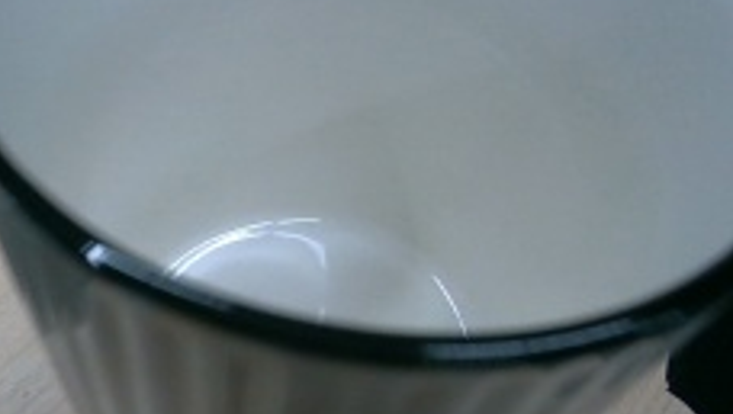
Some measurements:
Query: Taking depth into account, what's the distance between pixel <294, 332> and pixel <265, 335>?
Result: Straight line: 0.002 m.
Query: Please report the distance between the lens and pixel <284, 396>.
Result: 0.055 m from the camera.
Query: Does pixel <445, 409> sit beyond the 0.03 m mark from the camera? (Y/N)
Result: Y
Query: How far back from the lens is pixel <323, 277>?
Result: Looks like 0.144 m.
